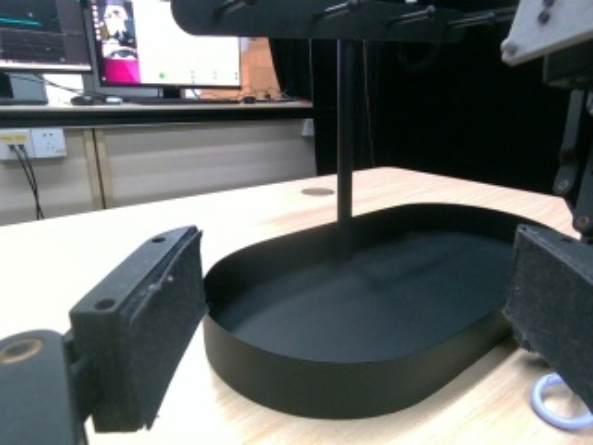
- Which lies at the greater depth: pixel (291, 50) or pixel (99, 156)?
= pixel (291, 50)
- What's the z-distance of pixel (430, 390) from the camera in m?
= 0.19
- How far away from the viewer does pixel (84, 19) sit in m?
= 1.48
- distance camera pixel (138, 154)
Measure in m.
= 1.39
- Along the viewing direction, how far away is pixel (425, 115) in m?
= 1.22
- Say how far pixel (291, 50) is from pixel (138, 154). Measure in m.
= 0.84
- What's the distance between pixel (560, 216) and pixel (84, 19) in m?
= 1.65
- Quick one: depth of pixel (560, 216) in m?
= 0.47
